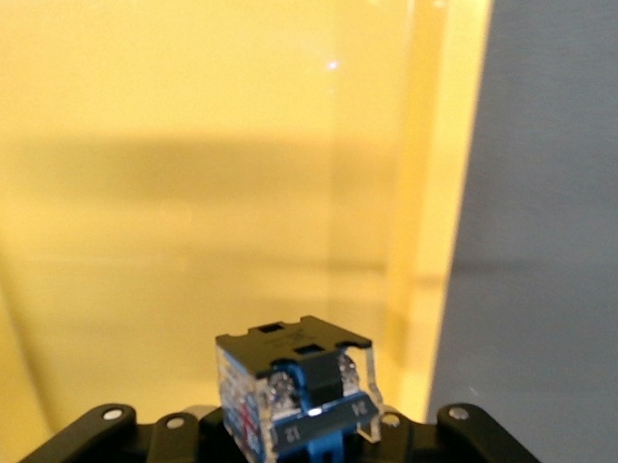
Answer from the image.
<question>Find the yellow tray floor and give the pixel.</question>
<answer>(180,195)</answer>
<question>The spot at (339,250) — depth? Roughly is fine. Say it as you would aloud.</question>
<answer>two hundred seventeen millimetres</answer>
